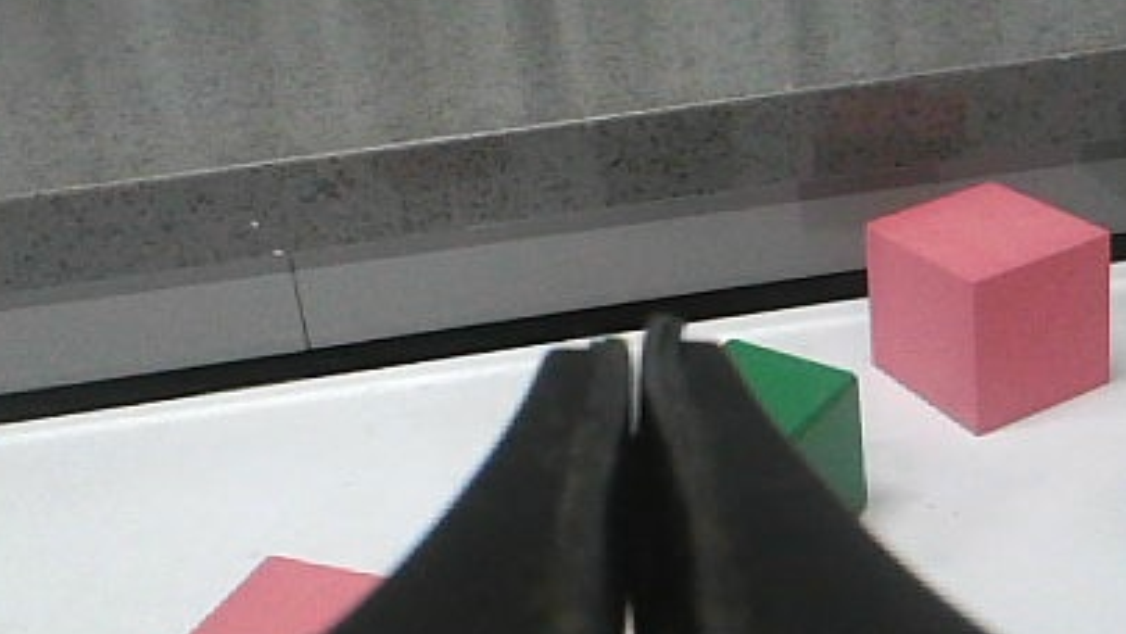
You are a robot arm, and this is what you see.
> Is the pink cube near (991,282) under 20 cm across? Write 1 for yes and 0 for no.
1
> Does the pink cube near (991,282) need moving right or left to be centred horizontally in the frame?
left
